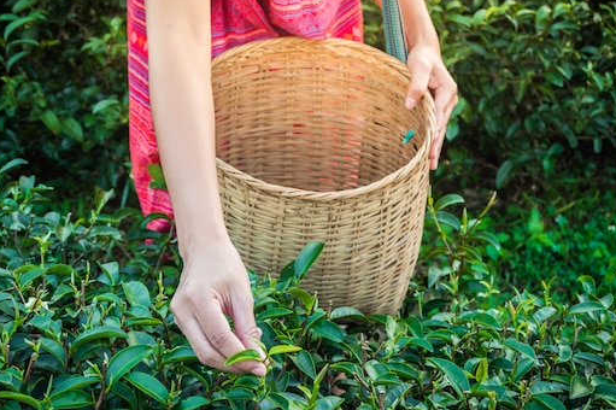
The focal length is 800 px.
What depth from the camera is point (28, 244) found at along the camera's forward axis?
1581mm

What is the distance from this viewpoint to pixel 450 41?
268 centimetres

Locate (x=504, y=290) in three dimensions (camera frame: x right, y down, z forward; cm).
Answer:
(60, 26, 247)

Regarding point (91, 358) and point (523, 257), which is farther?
point (523, 257)

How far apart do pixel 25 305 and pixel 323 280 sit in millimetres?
561

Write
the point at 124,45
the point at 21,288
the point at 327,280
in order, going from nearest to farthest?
the point at 21,288 → the point at 327,280 → the point at 124,45

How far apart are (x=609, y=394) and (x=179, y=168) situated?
77 centimetres

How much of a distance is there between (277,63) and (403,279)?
537mm

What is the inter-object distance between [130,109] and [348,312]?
0.69 metres

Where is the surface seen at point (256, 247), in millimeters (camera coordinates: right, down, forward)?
(-95, 79, 1477)

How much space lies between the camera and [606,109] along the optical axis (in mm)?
2727

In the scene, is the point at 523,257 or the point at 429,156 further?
the point at 523,257

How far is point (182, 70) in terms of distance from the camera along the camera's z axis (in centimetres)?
115

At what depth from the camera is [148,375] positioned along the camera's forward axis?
41.1 inches

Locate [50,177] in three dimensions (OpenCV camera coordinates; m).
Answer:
(-0.90, -0.09, 2.77)

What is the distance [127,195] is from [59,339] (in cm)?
155

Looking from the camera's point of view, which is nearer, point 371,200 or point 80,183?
point 371,200

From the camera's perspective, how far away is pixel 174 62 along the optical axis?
115 centimetres

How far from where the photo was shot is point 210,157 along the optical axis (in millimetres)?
1117

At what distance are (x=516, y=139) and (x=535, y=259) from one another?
46 centimetres

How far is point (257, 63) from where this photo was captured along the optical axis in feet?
5.62

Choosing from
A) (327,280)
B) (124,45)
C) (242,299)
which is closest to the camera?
(242,299)

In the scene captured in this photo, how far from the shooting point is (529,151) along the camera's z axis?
276cm
